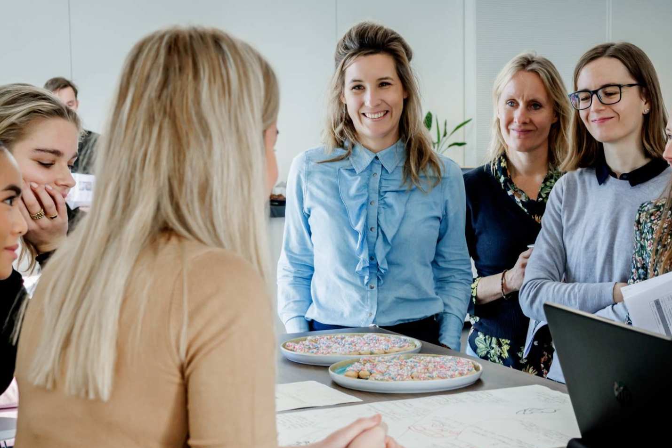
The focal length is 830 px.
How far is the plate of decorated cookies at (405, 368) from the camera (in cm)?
172.4
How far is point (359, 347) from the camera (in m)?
1.92
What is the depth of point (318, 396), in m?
1.65
